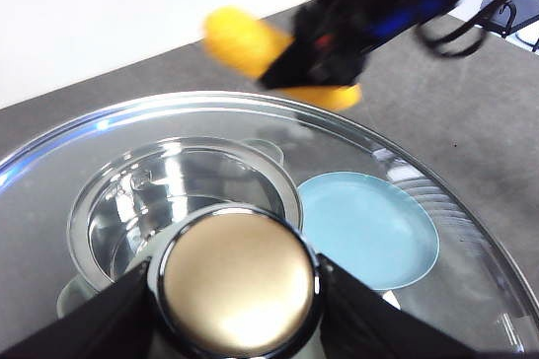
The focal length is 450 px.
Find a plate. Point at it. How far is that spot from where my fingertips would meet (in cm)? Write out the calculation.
Where the fingertips would meet: pixel (234, 269), depth ≈ 13.3 cm
Plate: pixel (366, 228), depth ≈ 60.4 cm
Forward = object depth − fingertip depth = 60.4 − 13.3 = 47.1 cm
Right of the fingertips ≈ 17.7 cm
Down from the fingertips ≈ 4.0 cm
Distance = √(forward² + right² + down²) = √(47.1² + 17.7² + 4.0²) = 50.5 cm
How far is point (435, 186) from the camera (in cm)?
20.6
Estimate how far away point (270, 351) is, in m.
0.097
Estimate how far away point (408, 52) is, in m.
0.920
